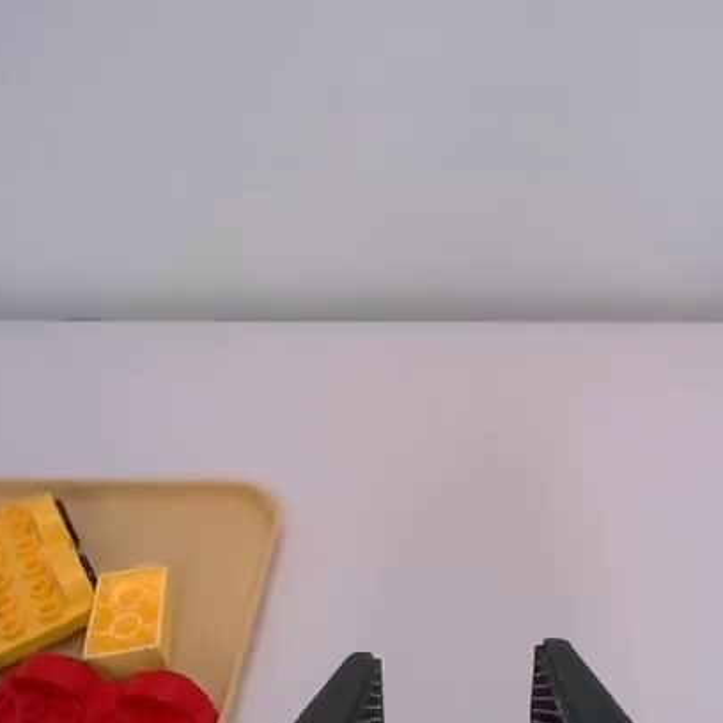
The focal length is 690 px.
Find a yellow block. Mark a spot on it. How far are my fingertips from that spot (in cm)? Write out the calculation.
Where the fingertips would meet: at (460, 683), depth ≈ 9.5 cm
Yellow block: at (130, 614), depth ≈ 31.3 cm
Forward = object depth - fingertip depth = 31.3 - 9.5 = 21.8 cm
Right of the fingertips ≈ -14.9 cm
Down from the fingertips ≈ 4.8 cm
Total distance = √(forward² + right² + down²) = √(21.8² + (-14.9)² + 4.8²) = 26.8 cm
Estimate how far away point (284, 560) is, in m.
0.370
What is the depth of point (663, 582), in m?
0.359
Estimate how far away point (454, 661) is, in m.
0.324
